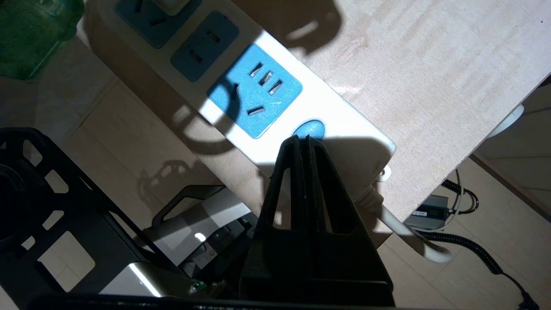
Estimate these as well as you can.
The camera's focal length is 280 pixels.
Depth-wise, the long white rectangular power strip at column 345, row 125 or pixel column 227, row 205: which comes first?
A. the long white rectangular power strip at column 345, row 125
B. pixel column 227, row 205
A.
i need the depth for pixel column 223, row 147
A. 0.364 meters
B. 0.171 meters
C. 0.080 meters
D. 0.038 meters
B.
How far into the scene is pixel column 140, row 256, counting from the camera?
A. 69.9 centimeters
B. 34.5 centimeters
B.
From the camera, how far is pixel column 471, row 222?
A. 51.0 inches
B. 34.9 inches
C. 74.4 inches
B.
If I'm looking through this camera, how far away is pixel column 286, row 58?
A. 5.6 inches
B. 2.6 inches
A.
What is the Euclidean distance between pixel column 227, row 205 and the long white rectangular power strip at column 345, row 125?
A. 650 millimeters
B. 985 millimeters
A.
